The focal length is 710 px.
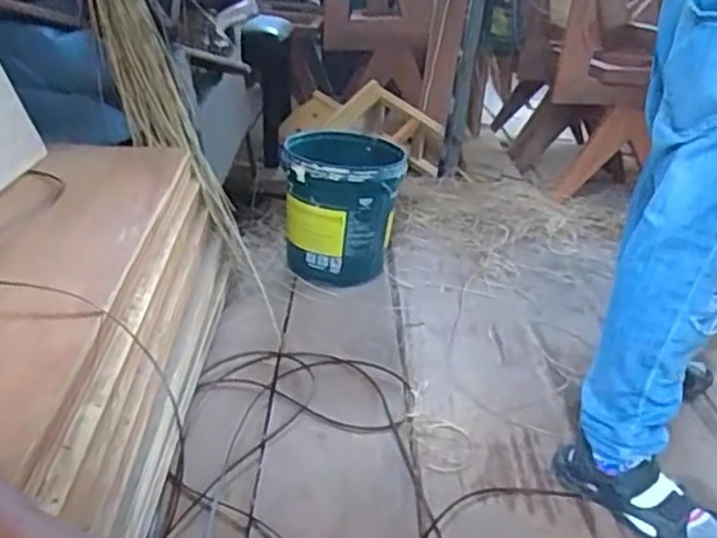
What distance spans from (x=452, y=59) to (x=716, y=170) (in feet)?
6.432

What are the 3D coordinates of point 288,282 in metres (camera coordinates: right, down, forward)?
(-0.175, 0.034, 1.801)

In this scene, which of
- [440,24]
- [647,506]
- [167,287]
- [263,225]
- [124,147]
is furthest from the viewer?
[440,24]

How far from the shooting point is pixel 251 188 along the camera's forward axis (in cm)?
242.2

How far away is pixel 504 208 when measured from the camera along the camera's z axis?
2340mm

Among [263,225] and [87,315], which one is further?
[263,225]

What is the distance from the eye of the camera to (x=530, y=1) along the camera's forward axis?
2.564 m

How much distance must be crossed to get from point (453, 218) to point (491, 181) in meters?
0.405

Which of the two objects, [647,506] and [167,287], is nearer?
[647,506]

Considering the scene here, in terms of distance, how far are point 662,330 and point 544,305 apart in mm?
790

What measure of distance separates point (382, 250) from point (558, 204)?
0.830 metres

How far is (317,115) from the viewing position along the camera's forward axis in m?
2.741

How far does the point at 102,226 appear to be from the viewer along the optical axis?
1237 millimetres

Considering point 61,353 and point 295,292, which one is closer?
point 61,353

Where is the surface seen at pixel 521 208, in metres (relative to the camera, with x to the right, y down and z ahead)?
(0.530, -0.198, 2.326)

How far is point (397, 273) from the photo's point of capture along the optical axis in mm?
1910

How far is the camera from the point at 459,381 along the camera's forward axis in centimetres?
144.9

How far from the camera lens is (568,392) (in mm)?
1462

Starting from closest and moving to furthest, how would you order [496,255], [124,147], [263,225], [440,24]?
[124,147]
[496,255]
[263,225]
[440,24]

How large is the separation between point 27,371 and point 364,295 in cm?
99.6

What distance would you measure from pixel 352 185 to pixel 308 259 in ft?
0.849

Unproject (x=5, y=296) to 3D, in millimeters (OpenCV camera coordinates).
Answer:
(-494, 38, 999)

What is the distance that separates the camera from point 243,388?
55.68 inches
